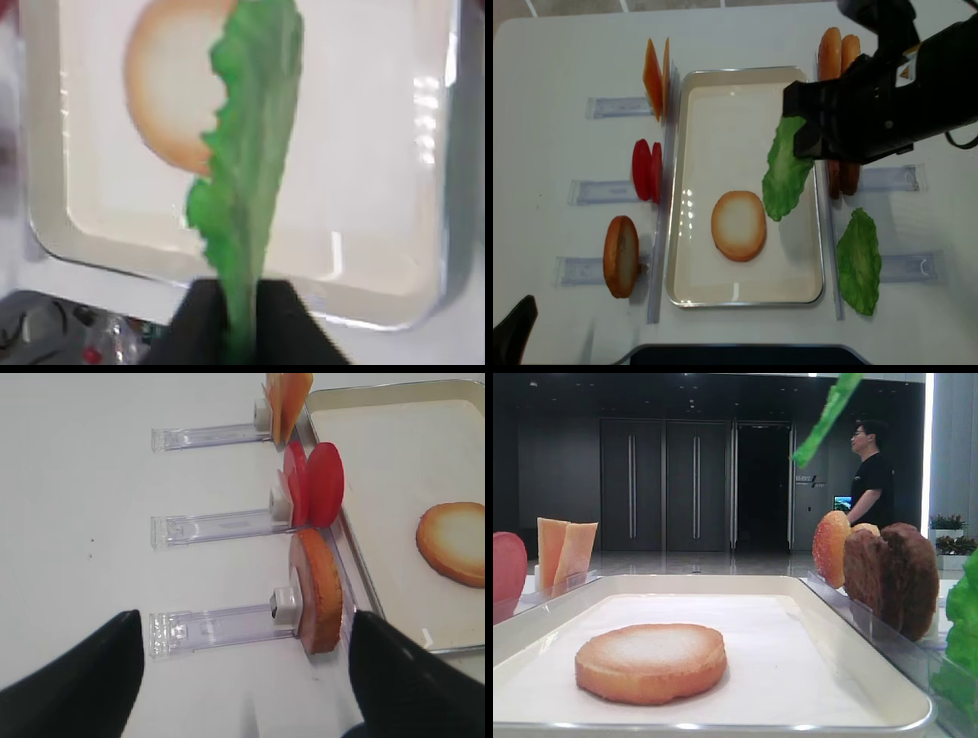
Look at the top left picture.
Input: Would you say the ruffled green lettuce leaf seen at column 252, row 140 or the point at column 465, row 187 is farther from the camera?
(a) the ruffled green lettuce leaf seen at column 252, row 140
(b) the point at column 465, row 187
Output: b
Input: how far away is the point at column 436, row 364 from the camera in this shot
(a) 65.1 cm
(b) 32.9 cm
(c) 23.4 cm
(d) 46.3 cm
Output: b
Input: The ruffled green lettuce leaf seen at column 252, row 140 to the point at column 465, row 187, how far?
(a) 10.8 cm
(b) 5.3 cm
(c) 22.2 cm
(d) 45.5 cm
Output: c
Input: In terms of depth, which comes first from the camera: the point at column 160, row 30 or the point at column 56, row 70?
(a) the point at column 160, row 30
(b) the point at column 56, row 70
Output: a
Input: I'm trying to figure out if the point at column 232, row 266 or the point at column 117, row 197 is closer to the camera. Which?
(a) the point at column 232, row 266
(b) the point at column 117, row 197
Output: a
Input: Could you estimate how far the point at column 173, row 277 is from the camera?
(a) 37.3 cm
(b) 24.5 cm
(c) 16.1 cm
(d) 10.5 cm
Output: a
Input: Could you work out the distance between the point at column 173, row 277 and the point at column 232, row 266?
(a) 41.2 cm
(b) 27.4 cm
(c) 18.3 cm
Output: b
Input: Estimate the true distance between the point at column 56, row 70 and the point at column 436, row 364.
(a) 4.2 cm
(b) 7.9 cm
(c) 14.8 cm
(d) 27.7 cm
Output: d
